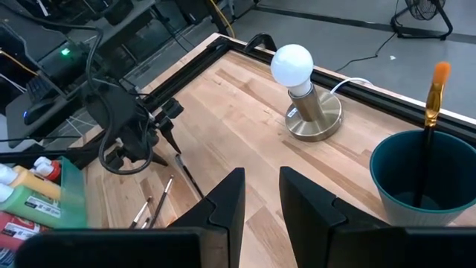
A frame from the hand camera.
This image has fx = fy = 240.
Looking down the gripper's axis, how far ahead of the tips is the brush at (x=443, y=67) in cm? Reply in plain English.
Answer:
10.7 cm from the fingertips.
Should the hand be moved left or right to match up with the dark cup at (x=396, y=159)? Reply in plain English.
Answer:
Right, judging by the image.
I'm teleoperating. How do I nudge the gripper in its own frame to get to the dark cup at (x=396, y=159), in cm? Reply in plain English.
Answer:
It's 14.8 cm right, 5.7 cm down and 12.8 cm forward.
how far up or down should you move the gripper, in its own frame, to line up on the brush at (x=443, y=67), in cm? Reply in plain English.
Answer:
The gripper's vertical error to the brush at (x=443, y=67), expressed in its own frame, is 3.8 cm up.
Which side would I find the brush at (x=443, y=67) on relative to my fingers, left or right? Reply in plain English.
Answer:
It's right for the brush at (x=443, y=67).
